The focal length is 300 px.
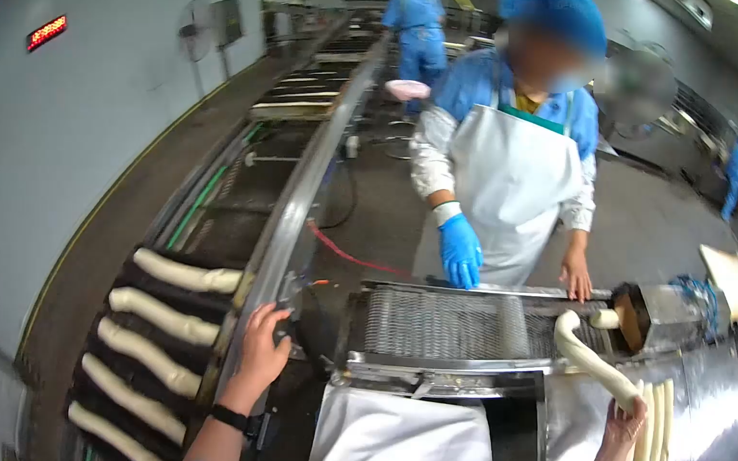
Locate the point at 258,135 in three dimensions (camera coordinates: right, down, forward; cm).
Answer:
(-48.1, -41.4, 118.6)

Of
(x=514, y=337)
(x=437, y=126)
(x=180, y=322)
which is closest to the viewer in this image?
(x=180, y=322)

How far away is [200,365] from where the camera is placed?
0.43 metres

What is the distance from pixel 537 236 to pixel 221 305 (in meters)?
0.81

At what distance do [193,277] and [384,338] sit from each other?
44.5 cm

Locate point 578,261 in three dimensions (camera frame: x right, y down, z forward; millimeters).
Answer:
(572, 84, 662)

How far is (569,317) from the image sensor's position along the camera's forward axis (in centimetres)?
56.5

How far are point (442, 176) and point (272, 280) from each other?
45.2 cm

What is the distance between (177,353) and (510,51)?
90.7 cm

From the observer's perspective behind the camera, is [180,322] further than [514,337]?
No

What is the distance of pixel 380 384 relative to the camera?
25.46 inches

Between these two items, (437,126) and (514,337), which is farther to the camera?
(437,126)

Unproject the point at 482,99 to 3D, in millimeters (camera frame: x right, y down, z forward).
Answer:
(247, -290, 572)

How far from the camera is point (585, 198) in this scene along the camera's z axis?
66.8 centimetres

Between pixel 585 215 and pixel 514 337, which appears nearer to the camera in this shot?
pixel 514 337

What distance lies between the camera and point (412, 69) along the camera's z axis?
2.17 m

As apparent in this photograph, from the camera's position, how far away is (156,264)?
612 millimetres

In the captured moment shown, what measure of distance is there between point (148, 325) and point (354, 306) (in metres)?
0.52

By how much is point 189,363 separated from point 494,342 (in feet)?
2.04

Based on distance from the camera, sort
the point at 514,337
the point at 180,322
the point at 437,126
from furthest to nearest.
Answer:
the point at 437,126 → the point at 514,337 → the point at 180,322

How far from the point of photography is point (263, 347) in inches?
16.69

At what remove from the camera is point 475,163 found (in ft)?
2.08

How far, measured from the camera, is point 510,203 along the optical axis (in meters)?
0.63
